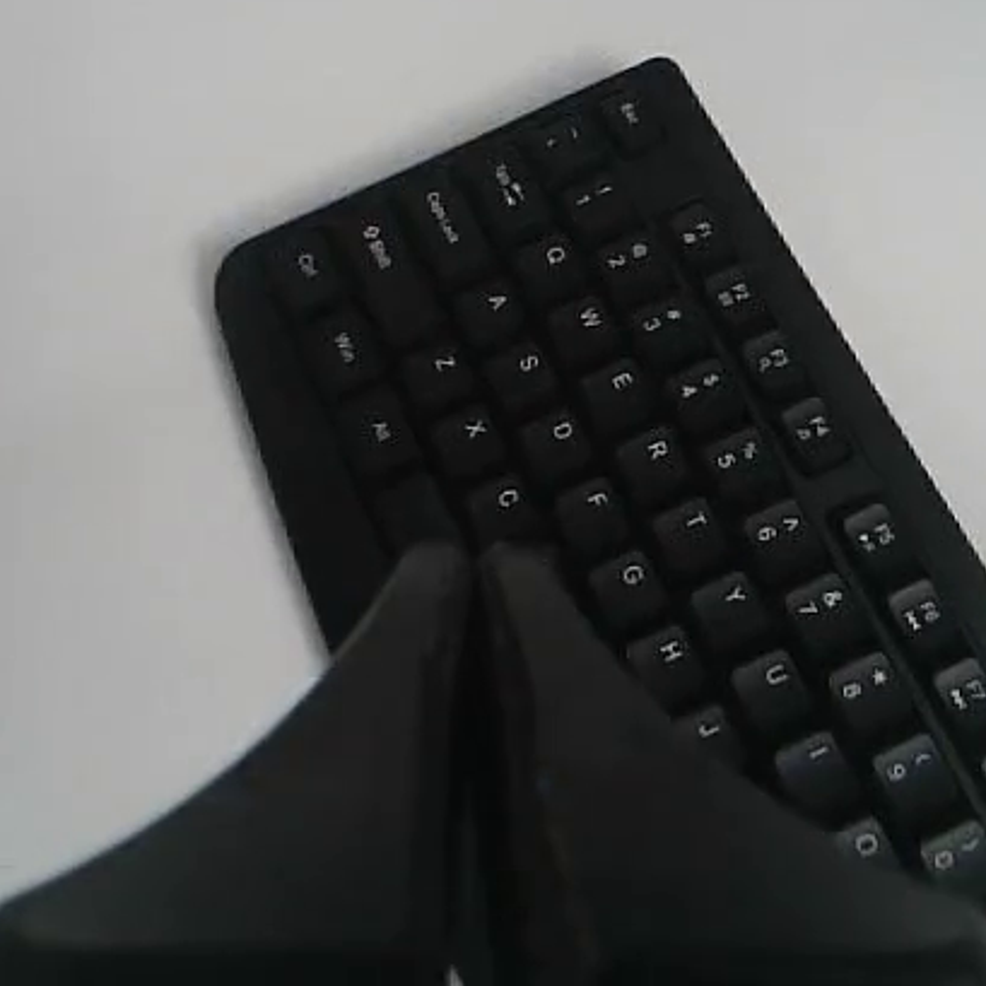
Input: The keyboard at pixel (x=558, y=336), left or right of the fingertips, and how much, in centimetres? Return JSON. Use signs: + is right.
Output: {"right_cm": 2.6}
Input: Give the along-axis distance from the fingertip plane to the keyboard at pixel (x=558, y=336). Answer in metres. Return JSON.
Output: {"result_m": 0.178}
